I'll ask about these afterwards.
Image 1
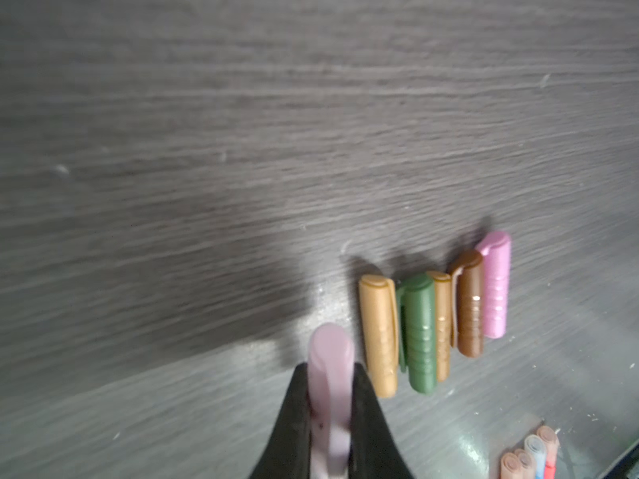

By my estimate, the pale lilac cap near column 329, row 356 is 7.3cm from the camera.
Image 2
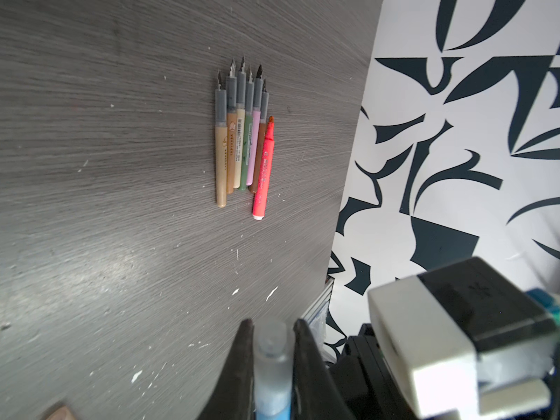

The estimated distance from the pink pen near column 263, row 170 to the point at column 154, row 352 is 22.1cm.
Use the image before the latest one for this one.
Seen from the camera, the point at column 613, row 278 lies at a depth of 21.7cm.
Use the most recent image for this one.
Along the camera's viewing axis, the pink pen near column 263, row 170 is 29.0cm out.
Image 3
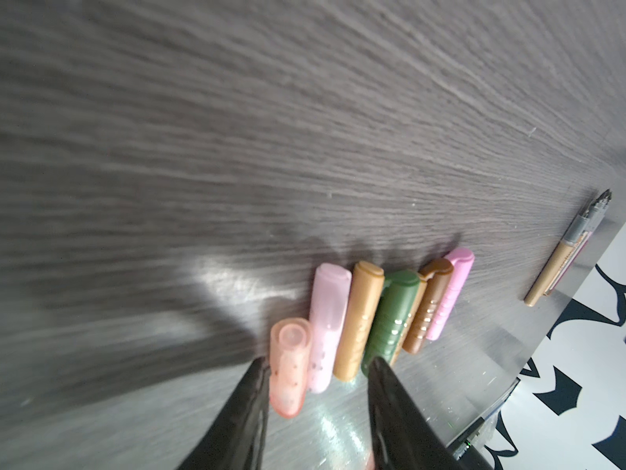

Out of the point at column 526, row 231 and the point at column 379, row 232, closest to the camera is the point at column 379, row 232.
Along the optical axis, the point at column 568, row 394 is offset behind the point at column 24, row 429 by 58.2cm.
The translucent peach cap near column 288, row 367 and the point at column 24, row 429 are 6.9cm apart.
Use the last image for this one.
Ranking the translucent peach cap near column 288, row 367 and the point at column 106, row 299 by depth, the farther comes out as the translucent peach cap near column 288, row 367.
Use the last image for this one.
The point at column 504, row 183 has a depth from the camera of 14.9cm.
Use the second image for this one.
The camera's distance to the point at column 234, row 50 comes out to 22.0cm.
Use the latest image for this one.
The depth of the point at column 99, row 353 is 7.0cm.
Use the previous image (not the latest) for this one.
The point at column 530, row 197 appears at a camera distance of 47.1cm.
